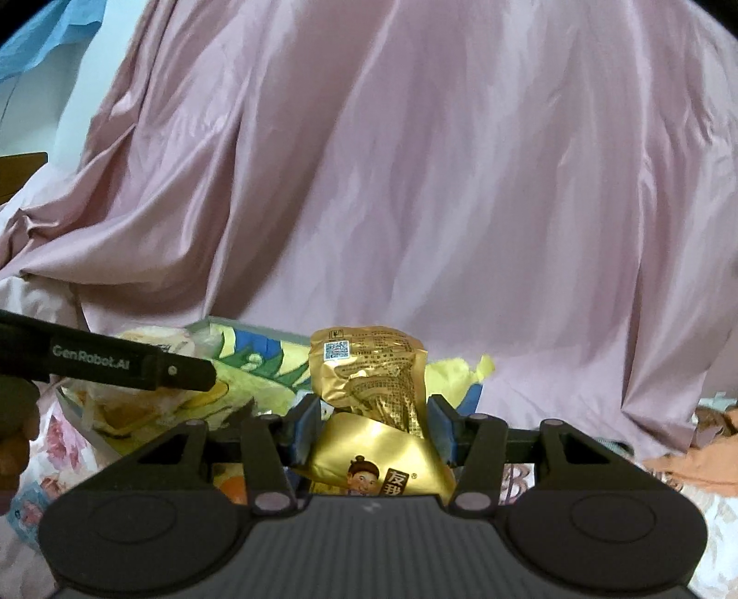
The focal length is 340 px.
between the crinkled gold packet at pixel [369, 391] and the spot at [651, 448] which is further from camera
The spot at [651, 448] is further.
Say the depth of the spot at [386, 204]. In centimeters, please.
About 40.7 centimeters from the camera.
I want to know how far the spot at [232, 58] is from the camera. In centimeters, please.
That's 35.7 centimeters.
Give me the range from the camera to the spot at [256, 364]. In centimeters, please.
About 37.7 centimeters.
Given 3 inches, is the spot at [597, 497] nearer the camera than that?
Yes.
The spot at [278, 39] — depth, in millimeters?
The camera is 292 millimeters from the spot at [278, 39].
